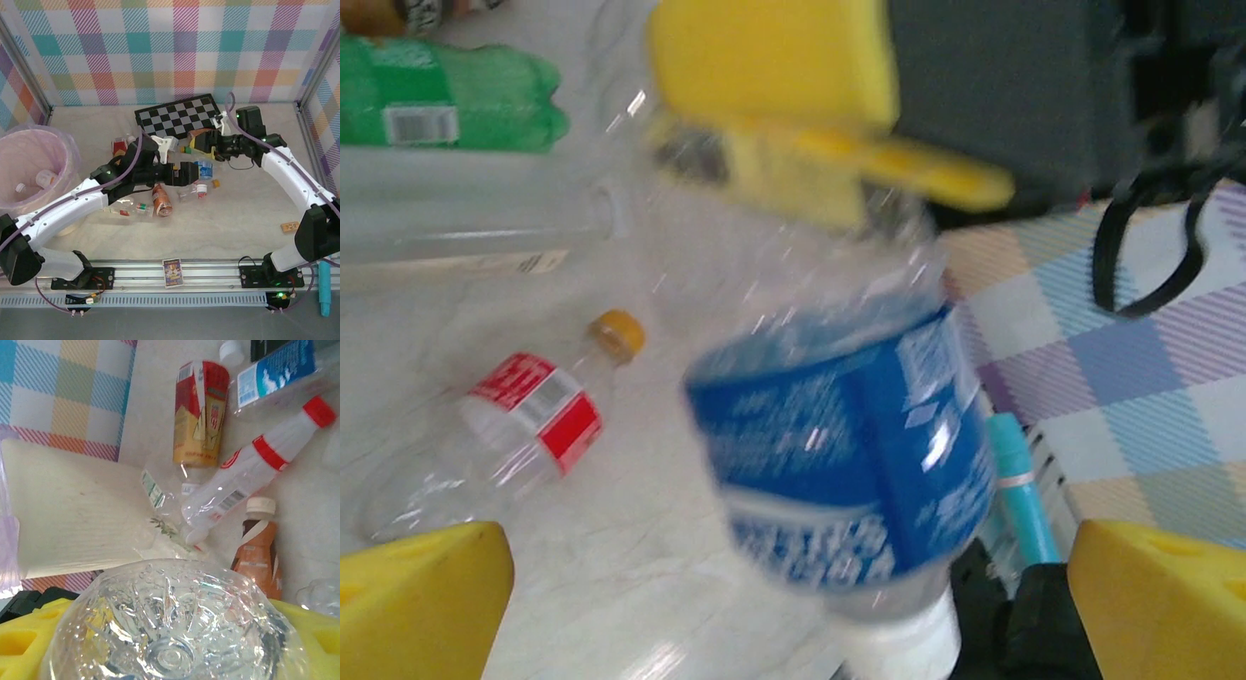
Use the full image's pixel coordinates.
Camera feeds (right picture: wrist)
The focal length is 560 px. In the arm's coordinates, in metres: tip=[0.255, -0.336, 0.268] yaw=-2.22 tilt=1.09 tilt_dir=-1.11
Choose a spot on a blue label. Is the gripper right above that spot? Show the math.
Blue label: pixel (836, 453)
Where the gripper would land: (453, 595)
Gap right in the image ≈ 0.006 m
Gap up in the image ≈ 0.017 m
Image right, in the arm's axes = (cos(yaw), sin(yaw)) = (cos(-2.22), sin(-2.22)) = (-0.605, -0.797)
Image up, in the arm's axes = (-sin(yaw), cos(yaw)) = (0.797, -0.605)
Move = gap right × image right + gap up × image up = 0.006 × (-0.605, -0.797) + 0.017 × (0.797, -0.605) = (0.010, -0.015) m
Goal = tip + move = (0.255, -0.336) + (0.010, -0.015) = (0.265, -0.351) m
Distance to move = √(0.010² + (-0.015)²) = 0.018 m
Lined up (within 0.02 m)? 0.018 < 0.02, so yes
